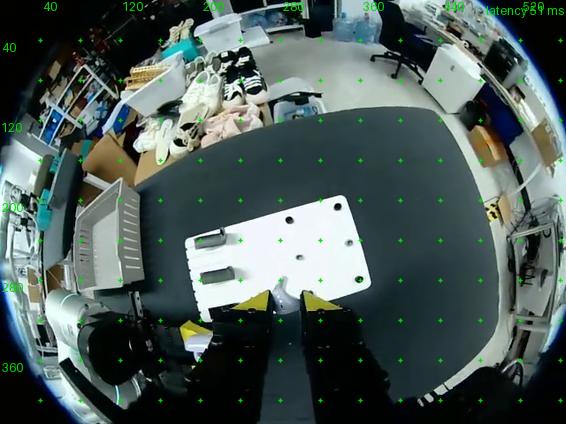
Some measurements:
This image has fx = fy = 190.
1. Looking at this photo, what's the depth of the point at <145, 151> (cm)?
Somewhere near 71.2 centimetres.
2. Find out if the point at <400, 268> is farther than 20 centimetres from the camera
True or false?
True
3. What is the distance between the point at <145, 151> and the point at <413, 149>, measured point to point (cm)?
About 110.2 centimetres, straight-line.
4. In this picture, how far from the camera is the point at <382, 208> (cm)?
Looks like 29.5 centimetres.
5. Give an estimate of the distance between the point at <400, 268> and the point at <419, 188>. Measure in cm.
roughly 16.0 centimetres
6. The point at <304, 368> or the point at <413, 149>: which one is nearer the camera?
I'd say the point at <304, 368>.
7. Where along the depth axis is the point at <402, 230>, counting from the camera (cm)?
Somewhere near 28.2 centimetres.
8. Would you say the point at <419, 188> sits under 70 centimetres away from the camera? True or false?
True
